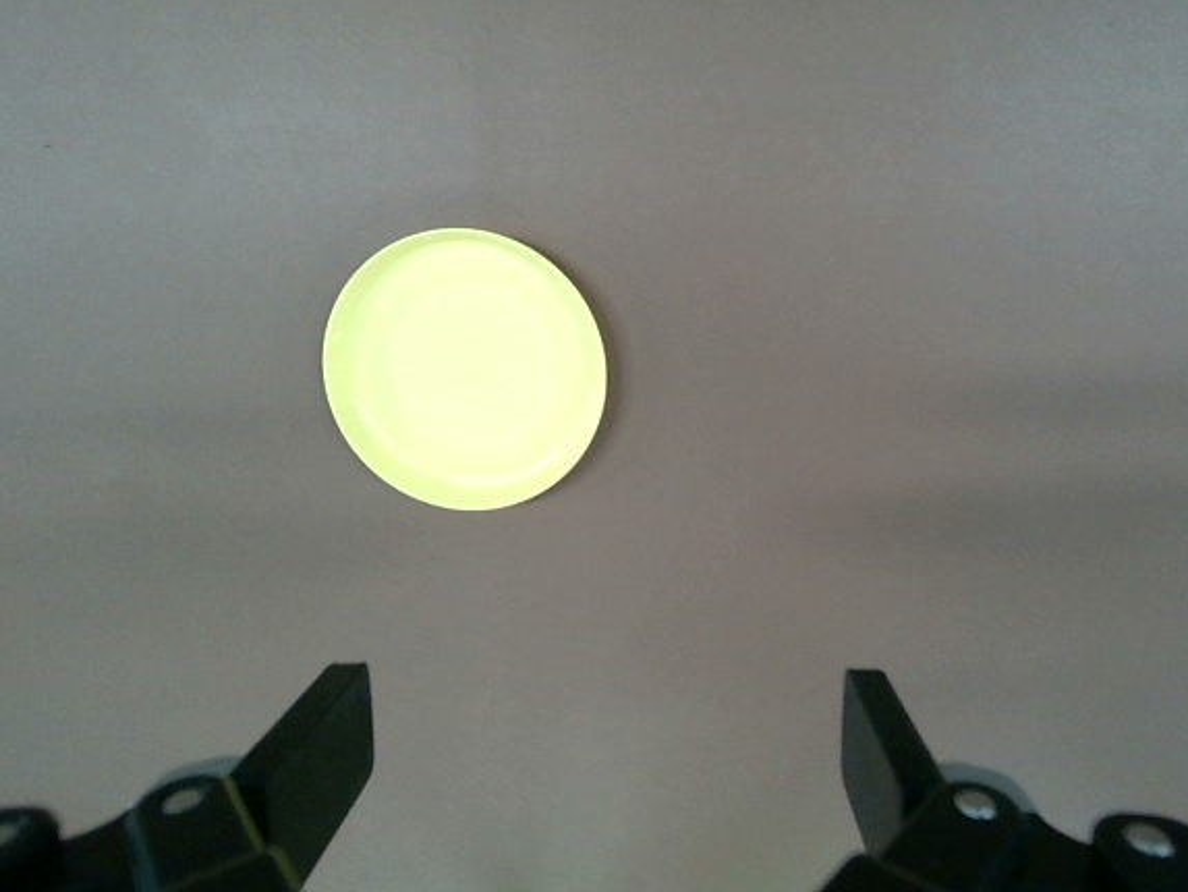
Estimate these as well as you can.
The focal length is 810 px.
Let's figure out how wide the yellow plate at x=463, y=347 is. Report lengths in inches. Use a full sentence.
The yellow plate at x=463, y=347 is approximately 7.3 inches in width.
